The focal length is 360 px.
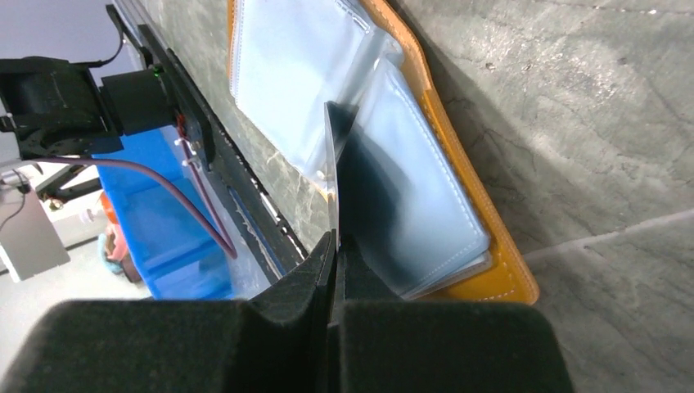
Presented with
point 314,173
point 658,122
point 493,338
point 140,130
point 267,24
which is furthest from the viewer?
point 140,130

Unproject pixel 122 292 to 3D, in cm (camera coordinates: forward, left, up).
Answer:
(282.9, 185.9, -78.6)

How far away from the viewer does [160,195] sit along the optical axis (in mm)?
540

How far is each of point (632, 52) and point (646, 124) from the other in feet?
0.044

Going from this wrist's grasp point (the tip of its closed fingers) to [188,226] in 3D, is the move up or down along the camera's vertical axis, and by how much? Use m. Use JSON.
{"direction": "down", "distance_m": 0.027}

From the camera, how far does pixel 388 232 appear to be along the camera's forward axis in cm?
12.4

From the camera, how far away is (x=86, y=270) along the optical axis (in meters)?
2.689

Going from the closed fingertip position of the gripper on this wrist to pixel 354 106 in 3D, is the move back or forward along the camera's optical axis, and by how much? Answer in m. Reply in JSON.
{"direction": "back", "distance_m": 0.019}

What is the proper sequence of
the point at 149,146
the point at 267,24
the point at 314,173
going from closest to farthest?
the point at 267,24, the point at 314,173, the point at 149,146

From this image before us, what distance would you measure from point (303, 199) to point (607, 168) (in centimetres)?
16.7

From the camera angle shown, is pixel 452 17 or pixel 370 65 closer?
pixel 452 17

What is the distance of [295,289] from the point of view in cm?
8.5

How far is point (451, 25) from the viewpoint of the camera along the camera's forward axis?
91 mm

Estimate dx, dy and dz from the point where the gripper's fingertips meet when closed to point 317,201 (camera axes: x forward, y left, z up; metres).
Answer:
(0.051, 0.014, 0.015)

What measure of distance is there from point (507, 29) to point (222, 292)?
603 mm

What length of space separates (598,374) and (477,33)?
94 millimetres

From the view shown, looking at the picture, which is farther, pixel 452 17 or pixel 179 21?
pixel 179 21

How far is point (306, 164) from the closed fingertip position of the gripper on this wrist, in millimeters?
44

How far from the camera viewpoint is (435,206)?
4.07 inches

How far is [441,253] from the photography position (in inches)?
4.13

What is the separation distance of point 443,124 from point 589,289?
5.5 cm

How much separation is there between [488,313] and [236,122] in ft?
0.891

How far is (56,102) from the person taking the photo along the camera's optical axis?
12.20 inches

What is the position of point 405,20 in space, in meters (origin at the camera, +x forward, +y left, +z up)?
(0.103, -0.015, 0.050)

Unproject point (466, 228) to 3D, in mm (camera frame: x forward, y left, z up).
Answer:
(96, -30, -9)

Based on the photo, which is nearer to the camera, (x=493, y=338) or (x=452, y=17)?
(x=493, y=338)

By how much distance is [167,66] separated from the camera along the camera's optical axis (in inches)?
14.61
